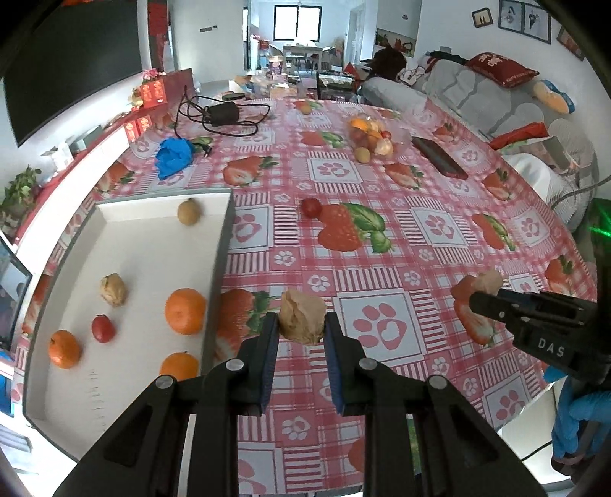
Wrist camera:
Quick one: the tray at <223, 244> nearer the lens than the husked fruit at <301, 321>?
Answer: No
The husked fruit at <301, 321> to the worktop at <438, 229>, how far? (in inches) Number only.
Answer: 9.9
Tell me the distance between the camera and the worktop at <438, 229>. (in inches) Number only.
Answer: 10.5
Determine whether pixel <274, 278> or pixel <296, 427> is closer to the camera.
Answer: pixel <296, 427>
